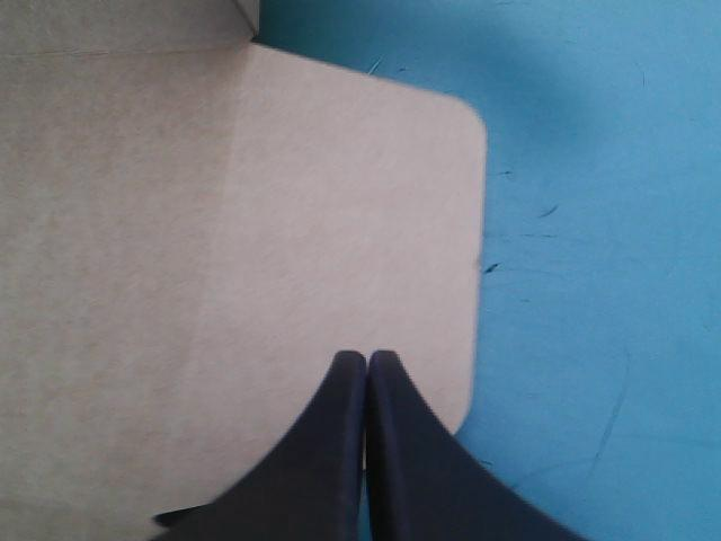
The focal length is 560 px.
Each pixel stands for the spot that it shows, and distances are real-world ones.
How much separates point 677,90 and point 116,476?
0.863 ft

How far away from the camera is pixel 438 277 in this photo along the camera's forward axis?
0.214 metres

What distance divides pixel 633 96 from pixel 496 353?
0.121 m

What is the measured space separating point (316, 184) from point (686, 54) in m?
0.163

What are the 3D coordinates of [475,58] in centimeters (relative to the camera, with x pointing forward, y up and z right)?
(24.6, 8.2, 5.1)

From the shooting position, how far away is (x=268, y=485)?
7.1 cm

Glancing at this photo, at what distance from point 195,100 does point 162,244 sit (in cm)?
6.9

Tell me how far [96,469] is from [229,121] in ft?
0.488

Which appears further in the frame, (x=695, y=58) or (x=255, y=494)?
(x=695, y=58)

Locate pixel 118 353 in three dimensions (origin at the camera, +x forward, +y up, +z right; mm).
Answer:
(219, -43, -94)

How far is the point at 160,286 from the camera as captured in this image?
0.226 metres

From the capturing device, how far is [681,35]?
23.7 centimetres

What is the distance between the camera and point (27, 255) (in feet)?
0.784

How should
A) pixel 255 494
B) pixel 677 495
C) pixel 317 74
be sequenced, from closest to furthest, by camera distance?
pixel 255 494 < pixel 677 495 < pixel 317 74

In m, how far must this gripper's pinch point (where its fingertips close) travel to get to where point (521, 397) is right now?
0.095

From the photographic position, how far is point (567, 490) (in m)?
0.185

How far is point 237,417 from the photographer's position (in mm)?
206

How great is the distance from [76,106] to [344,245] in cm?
14.6

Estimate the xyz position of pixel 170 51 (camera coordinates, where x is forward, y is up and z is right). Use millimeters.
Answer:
(265, 91, -89)

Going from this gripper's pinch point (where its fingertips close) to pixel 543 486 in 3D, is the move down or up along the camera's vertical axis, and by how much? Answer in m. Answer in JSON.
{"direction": "down", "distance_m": 0.048}

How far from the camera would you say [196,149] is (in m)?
0.246

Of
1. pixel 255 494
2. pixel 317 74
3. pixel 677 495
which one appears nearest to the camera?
pixel 255 494

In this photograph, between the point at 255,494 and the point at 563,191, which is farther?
the point at 563,191

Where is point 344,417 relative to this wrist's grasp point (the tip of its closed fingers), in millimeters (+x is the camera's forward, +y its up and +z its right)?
(-33, 4, -4)

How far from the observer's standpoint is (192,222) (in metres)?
0.234

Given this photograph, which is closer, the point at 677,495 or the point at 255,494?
the point at 255,494

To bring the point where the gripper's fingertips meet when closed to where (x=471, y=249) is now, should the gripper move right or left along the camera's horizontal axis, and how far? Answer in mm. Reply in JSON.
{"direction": "right", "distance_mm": 42}
